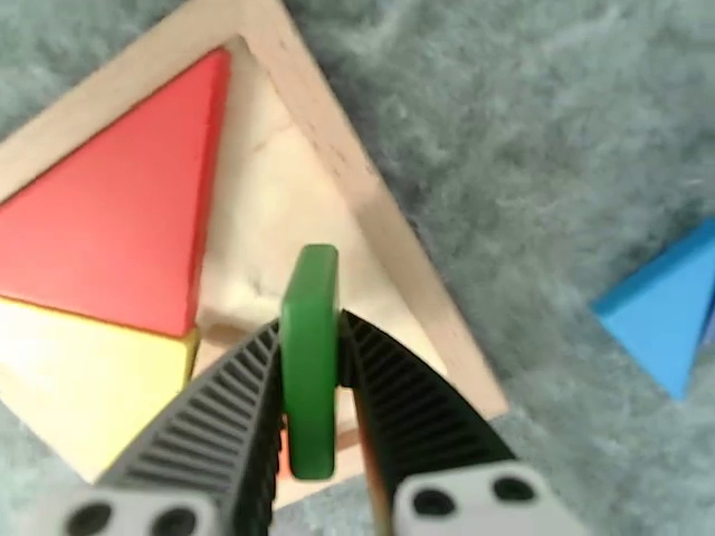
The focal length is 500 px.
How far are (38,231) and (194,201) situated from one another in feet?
0.128

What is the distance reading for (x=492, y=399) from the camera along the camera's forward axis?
13.2 centimetres

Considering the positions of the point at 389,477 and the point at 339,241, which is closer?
the point at 389,477

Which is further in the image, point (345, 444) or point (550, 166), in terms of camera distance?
point (345, 444)

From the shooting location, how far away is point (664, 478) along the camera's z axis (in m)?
0.153

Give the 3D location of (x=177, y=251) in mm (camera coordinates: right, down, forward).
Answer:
(-42, -4, 120)

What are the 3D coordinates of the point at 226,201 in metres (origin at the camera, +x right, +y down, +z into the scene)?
(-0.031, -0.016, 0.121)

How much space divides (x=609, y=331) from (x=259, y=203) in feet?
0.315

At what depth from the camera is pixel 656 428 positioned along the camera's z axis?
14.5cm

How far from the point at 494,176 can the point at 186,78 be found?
0.071 meters

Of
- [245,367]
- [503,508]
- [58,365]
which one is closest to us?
[503,508]

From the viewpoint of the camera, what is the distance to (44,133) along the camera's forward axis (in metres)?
0.111

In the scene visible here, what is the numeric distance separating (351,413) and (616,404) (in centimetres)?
7.5

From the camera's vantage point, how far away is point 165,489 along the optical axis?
0.242 feet

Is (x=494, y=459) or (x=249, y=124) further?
(x=249, y=124)

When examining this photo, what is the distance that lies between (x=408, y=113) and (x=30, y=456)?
0.511ft

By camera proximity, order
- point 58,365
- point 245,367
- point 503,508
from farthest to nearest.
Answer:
point 58,365 > point 245,367 > point 503,508

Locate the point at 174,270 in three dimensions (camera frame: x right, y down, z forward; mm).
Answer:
(-44, 0, 122)

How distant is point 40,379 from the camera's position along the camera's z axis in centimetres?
13.6

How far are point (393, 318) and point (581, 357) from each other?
0.173 feet

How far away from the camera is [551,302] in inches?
5.15

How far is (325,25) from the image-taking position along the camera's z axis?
108 mm

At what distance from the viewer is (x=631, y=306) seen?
12.1 centimetres
